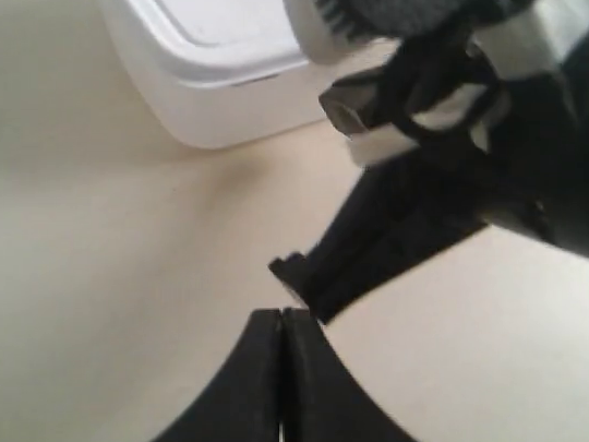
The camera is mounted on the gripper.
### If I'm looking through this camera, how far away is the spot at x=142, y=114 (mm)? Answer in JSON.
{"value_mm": 262}

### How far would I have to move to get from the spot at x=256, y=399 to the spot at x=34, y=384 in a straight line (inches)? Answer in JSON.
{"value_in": 5.9}

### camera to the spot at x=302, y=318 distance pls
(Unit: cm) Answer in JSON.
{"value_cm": 11.1}

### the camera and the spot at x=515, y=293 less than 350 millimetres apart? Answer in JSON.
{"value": true}

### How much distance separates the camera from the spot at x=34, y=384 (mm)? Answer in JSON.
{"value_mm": 196}

